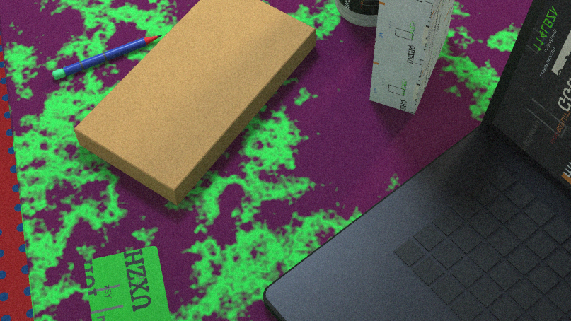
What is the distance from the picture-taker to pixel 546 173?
2.320 ft

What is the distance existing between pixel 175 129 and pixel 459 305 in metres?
0.250

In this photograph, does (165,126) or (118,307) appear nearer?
(118,307)

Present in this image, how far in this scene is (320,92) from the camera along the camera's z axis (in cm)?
77.2

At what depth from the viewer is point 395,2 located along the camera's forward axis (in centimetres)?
66.1

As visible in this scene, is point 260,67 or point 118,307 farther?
point 260,67

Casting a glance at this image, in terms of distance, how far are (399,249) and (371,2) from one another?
221 millimetres

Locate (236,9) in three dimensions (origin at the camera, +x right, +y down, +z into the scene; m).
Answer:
(-0.041, -0.126, 0.791)

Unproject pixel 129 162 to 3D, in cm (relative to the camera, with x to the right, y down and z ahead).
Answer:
(-11.8, 0.2, 71.1)

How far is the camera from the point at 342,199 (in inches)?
28.24

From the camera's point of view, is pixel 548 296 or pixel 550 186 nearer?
pixel 548 296

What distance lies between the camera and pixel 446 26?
77.0 centimetres

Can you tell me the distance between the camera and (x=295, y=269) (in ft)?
2.210

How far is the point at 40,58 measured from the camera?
31.34 inches

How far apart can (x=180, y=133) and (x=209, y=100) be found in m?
0.037

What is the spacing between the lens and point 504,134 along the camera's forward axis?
72.4 cm

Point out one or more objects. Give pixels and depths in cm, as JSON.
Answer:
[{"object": "pen", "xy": [103, 57], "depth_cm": 78.7}, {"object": "box", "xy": [196, 90], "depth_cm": 74.6}]

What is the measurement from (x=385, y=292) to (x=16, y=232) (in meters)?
1.230
